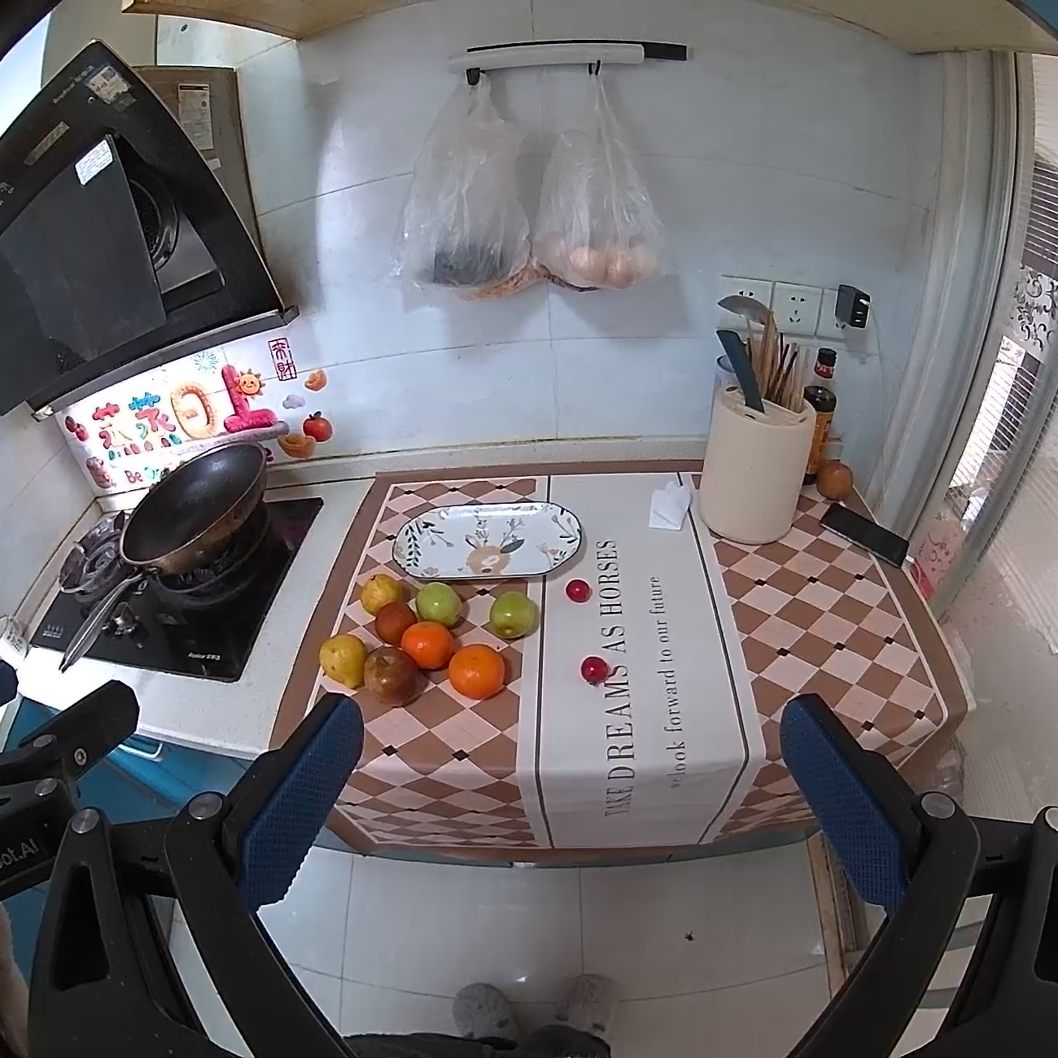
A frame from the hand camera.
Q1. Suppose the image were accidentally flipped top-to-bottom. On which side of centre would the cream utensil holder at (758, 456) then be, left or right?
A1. right

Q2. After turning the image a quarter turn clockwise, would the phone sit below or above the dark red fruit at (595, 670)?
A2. below

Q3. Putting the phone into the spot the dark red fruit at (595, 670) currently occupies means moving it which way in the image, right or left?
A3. left

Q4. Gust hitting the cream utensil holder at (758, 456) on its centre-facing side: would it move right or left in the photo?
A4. right

